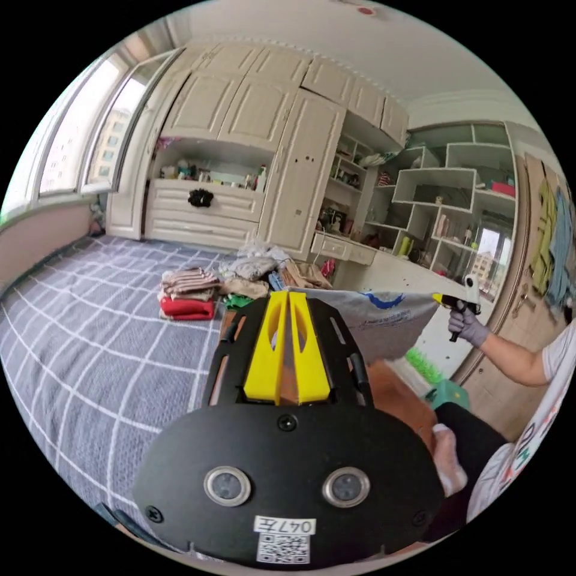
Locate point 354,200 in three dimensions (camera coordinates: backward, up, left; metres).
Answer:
(-2.788, 1.738, -1.230)

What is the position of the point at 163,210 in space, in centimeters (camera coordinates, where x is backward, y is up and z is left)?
(-156.8, 98.5, 153.6)

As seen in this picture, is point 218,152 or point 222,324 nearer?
point 222,324

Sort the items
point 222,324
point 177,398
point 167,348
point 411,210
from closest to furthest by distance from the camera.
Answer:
point 177,398
point 167,348
point 222,324
point 411,210

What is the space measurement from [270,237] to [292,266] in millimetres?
702

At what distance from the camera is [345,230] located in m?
2.926

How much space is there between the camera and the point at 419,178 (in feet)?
6.240

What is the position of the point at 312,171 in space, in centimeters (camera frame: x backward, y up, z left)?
(-177.1, 149.4, -28.5)

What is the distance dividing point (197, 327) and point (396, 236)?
3.077 meters

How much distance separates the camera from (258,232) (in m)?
1.964

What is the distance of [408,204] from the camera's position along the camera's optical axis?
203.0 cm

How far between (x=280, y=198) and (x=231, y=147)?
929 mm

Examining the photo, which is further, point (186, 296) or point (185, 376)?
point (186, 296)

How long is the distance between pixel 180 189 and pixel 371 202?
122.84 inches

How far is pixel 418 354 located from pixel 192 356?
233.4 centimetres

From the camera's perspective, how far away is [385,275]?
7.745ft

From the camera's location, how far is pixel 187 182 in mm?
1506

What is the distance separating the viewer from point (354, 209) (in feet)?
9.251

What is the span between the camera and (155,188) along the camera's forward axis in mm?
1412

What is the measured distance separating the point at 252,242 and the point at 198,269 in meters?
0.849

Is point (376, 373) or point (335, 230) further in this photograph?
point (335, 230)

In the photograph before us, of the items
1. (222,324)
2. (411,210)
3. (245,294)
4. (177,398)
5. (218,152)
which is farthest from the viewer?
(411,210)

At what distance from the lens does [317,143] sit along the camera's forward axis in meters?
1.604
